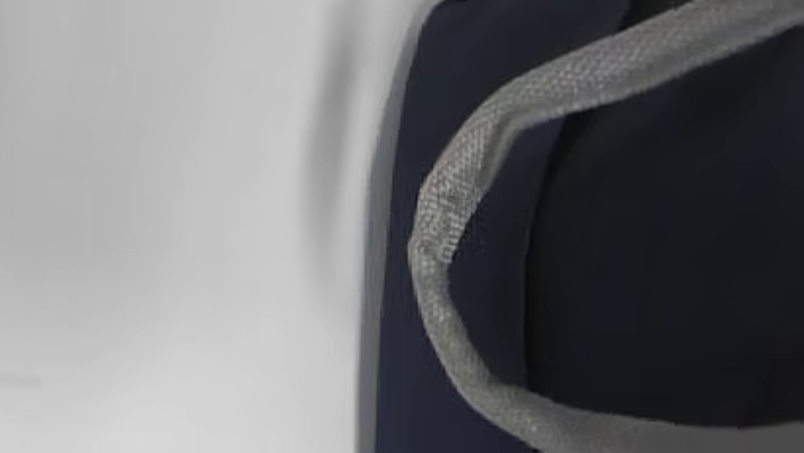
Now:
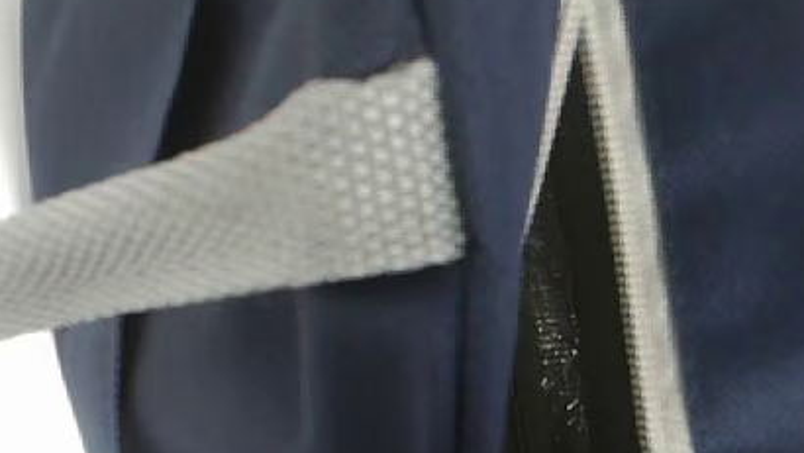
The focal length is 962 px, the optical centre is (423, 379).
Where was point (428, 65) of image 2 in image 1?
out of view
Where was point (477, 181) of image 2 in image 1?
out of view
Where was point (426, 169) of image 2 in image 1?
out of view
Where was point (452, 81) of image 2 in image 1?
out of view
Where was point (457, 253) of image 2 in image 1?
out of view
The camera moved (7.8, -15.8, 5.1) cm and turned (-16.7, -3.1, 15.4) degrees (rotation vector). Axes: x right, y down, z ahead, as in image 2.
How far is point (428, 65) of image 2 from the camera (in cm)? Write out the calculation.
Same point in image 1: out of view, so can't triangulate
Estimated depth ~ 9.1 cm
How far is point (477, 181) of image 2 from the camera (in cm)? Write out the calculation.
Same point in image 1: out of view, so can't triangulate
Estimated depth ~ 9.4 cm
